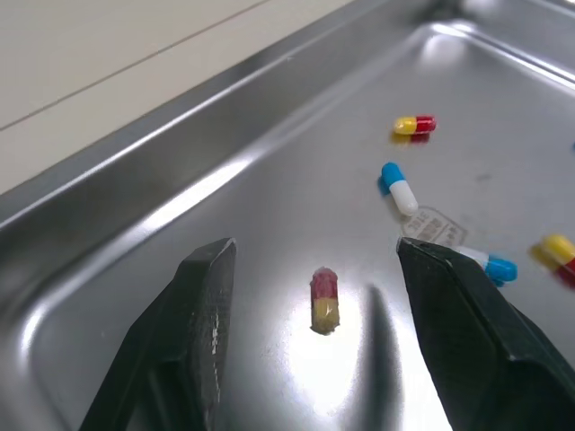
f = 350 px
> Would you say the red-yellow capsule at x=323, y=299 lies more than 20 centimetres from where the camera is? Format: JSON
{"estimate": false}
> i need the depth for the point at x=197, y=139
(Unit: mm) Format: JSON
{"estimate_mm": 136}
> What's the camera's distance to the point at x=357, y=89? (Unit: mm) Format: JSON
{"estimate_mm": 179}
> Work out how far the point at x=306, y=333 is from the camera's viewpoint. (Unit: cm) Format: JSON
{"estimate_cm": 11.0}
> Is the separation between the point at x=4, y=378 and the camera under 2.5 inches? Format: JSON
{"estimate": false}
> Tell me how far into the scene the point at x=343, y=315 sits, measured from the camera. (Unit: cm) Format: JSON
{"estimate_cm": 11.3}
